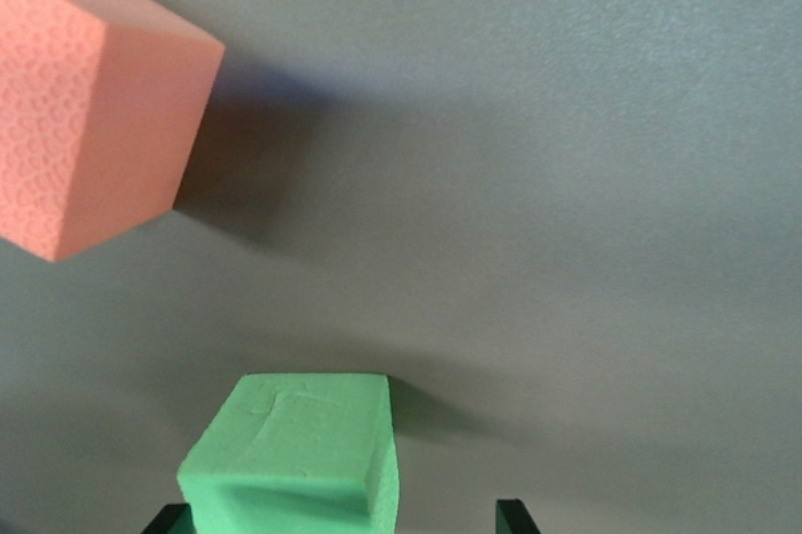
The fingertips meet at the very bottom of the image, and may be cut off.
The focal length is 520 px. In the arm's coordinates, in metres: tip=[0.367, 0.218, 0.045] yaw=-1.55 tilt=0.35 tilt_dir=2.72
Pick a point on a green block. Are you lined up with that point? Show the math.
Green block: at (298, 513)
Spot straight below the gripper: (346, 508)
Offset right in the picture ≈ -0.012 m
Offset up in the picture ≈ 0.006 m
Picture right, in the arm's axes = (cos(yaw), sin(yaw)) = (cos(-1.55), sin(-1.55)) = (0.021, -1.000)
Picture up, in the arm's axes = (-sin(yaw), cos(yaw)) = (1.000, 0.021)
Move = offset right × picture right + offset up × picture up = -0.012 × (0.021, -1.000) + 0.006 × (1.000, 0.021) = (0.006, 0.012) m
Goal = tip + move = (0.367, 0.218) + (0.006, 0.012) = (0.373, 0.230) m
Distance to move = √(0.006² + 0.012²) = 0.013 m
Lined up (within 0.02 m)? 0.013 < 0.02, so yes
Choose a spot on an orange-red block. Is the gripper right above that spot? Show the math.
Orange-red block: at (67, 120)
Spot straight below the gripper: (346, 508)
Offset right in the picture ≈ -0.056 m
Offset up in the picture ≈ 0.117 m
Picture right, in the arm's axes = (cos(yaw), sin(yaw)) = (cos(-1.55), sin(-1.55)) = (0.021, -1.000)
Picture up, in the arm's axes = (-sin(yaw), cos(yaw)) = (1.000, 0.021)
Move = offset right × picture right + offset up × picture up = -0.056 × (0.021, -1.000) + 0.117 × (1.000, 0.021) = (0.116, 0.058) m
Goal = tip + move = (0.367, 0.218) + (0.116, 0.058) = (0.483, 0.276) m
Distance to move = √(0.116² + 0.058²) = 0.130 m
Lined up (within 0.02 m)? 0.130 ≥ 0.02, so no
